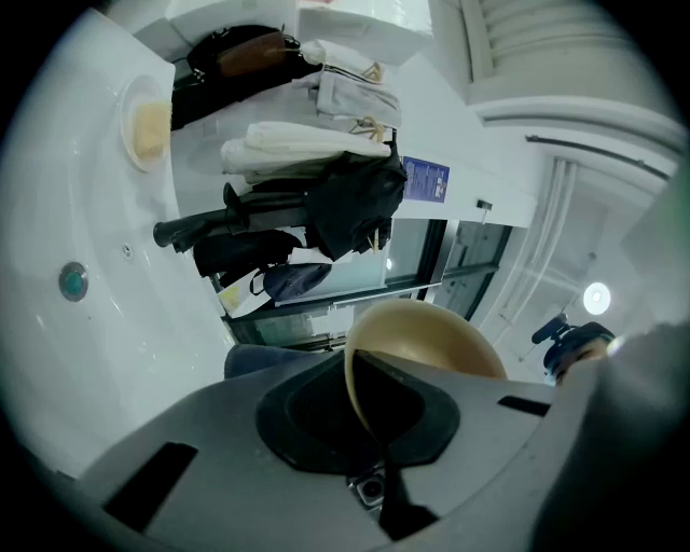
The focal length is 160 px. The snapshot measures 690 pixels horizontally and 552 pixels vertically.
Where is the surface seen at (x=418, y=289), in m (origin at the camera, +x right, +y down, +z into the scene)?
(0.925, 0.221, 2.061)

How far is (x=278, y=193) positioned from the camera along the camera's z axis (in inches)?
23.60

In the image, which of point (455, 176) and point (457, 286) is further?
point (457, 286)

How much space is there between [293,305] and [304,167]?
4.347ft

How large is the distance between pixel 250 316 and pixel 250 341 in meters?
0.505

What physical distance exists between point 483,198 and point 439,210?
0.639 m

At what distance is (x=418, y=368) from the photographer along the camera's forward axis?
0.078m

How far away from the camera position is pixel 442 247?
1773 mm

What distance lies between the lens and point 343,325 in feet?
6.769

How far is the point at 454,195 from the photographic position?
1184 mm

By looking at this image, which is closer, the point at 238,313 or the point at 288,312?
the point at 238,313

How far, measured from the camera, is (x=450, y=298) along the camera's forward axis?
8.802 feet

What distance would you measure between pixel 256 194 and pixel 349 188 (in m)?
0.379

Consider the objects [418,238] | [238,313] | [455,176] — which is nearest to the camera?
[238,313]

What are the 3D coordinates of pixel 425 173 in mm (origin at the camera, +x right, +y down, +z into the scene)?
(555, -732, 1017)

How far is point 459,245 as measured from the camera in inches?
83.76

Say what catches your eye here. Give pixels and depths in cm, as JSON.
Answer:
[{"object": "bowl", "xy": [426, 339], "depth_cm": 13.4}]

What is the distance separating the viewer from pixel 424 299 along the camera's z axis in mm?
2158
